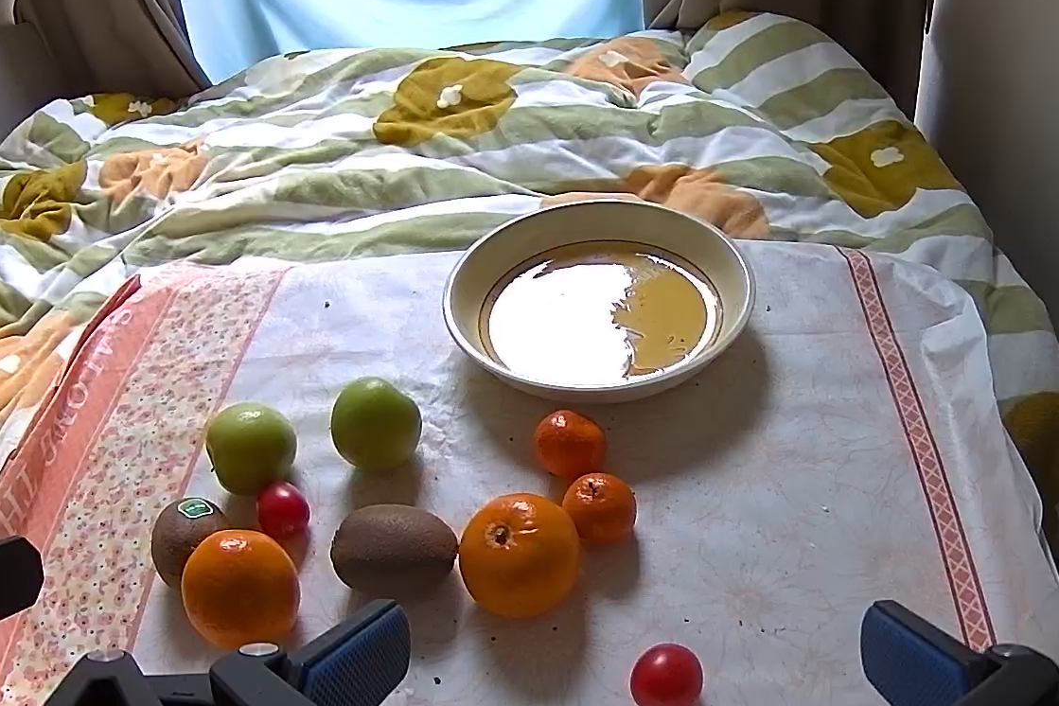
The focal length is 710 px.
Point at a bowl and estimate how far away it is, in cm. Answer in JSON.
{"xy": [675, 236], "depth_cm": 50.3}
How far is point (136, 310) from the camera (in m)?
0.508
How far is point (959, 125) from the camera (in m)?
1.206
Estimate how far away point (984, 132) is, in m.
1.113
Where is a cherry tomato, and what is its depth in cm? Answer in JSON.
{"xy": [669, 676], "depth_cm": 29.2}
